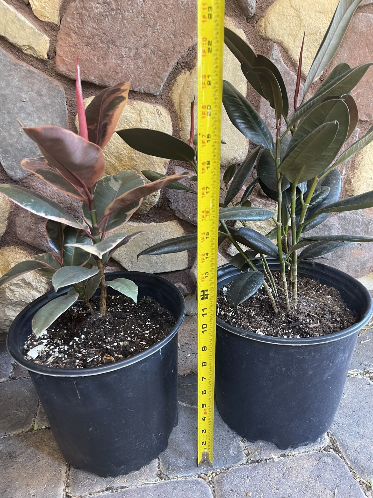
The width across the black plastic nursery pot @ (110, 392) works out to 28.1 cm.
In the real world, the longest dimension of the pot rim @ (100, 368) is about 23.9 cm.
In real life, the red stem @ (81, 105) is about 8.7 cm long.
Along the camera's viewing axis, the rubber plant leaf @ (142, 192) is 50.4 cm out.
